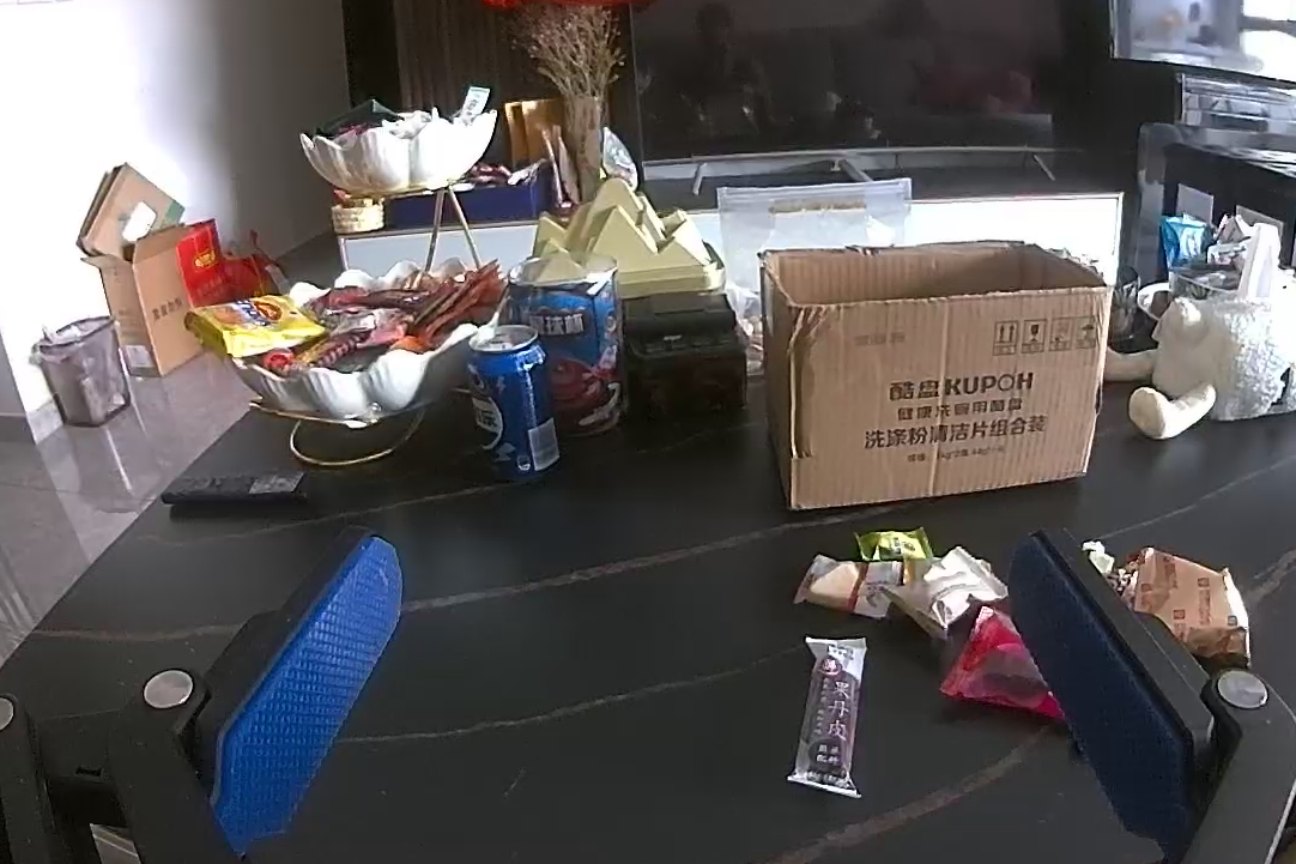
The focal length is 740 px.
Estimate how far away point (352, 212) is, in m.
1.60
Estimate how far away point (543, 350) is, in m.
0.59
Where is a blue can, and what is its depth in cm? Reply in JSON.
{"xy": [503, 356], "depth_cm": 52.3}
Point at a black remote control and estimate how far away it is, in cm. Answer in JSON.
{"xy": [236, 491], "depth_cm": 51.8}
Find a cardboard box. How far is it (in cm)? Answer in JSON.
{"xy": [922, 372], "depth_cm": 46.0}
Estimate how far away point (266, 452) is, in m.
0.60
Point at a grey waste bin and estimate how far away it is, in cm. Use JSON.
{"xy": [84, 367], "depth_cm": 149.6}
